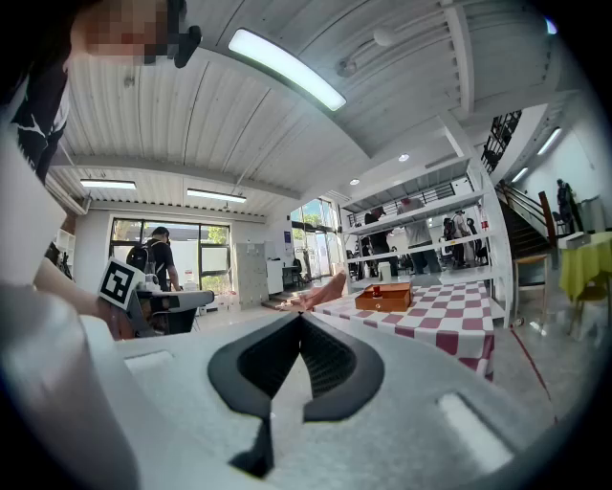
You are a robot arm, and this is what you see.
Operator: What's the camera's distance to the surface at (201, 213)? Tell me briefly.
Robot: Somewhere near 11.8 feet.
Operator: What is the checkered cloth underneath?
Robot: The checkered cloth is underneath an orange-brown box.
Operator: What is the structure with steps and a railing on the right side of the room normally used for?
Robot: It is a staircase, used for walking up or down between floors.
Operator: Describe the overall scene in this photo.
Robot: This is a bright indoor space with a white ribbed ceiling, long light fixtures and large windows, seen through a wide-angle lens above a gripper with dark jaws. A table with a checkered cloth stands in front of a white shelving frame, and several people are around the room. A staircase rises on the right, near a table with a yellow-green cloth.
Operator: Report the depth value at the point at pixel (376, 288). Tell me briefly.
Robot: I'd say 2.0 feet.
